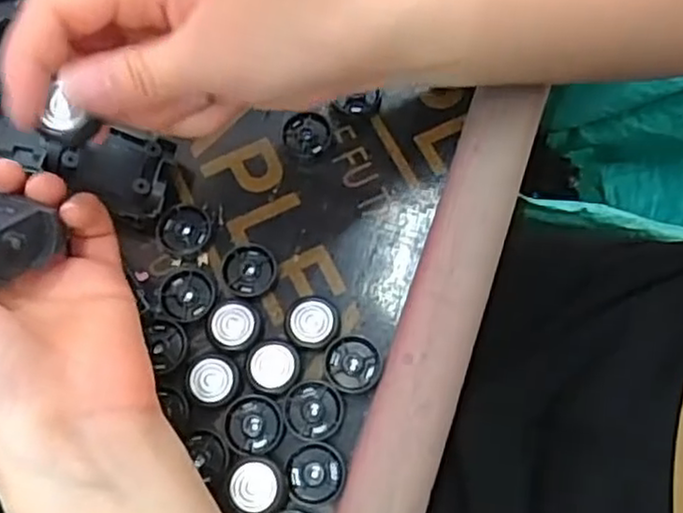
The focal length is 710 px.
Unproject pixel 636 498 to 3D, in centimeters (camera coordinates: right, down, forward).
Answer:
(14.6, 12.0, 35.0)

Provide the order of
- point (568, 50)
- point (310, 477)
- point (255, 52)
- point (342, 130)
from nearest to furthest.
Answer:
1. point (255, 52)
2. point (310, 477)
3. point (568, 50)
4. point (342, 130)

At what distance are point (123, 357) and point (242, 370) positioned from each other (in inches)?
2.66

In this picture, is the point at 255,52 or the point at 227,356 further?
the point at 227,356

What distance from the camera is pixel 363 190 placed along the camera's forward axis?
1.090 feet

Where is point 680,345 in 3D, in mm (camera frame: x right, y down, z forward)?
(186, 49, 387)

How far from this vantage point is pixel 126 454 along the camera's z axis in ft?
0.724

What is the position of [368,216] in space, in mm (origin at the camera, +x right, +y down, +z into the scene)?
(12, -18, 328)

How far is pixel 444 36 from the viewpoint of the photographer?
27.5 centimetres

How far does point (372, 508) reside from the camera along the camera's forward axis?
27.4 cm

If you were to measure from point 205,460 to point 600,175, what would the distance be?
0.768m

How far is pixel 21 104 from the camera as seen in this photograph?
0.224 metres

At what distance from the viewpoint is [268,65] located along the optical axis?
238 mm

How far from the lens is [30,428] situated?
209 millimetres

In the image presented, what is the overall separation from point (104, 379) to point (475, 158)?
7.42 inches

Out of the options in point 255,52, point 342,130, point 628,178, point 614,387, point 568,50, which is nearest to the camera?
point 255,52

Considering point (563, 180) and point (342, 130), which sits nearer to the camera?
point (342, 130)

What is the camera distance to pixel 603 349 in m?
0.401

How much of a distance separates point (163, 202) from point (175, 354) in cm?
6.9

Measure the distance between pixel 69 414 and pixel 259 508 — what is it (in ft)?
0.280

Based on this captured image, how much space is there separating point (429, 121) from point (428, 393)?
0.135m

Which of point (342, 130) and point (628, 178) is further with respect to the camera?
point (628, 178)

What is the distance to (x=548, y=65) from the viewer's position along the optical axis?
0.313m
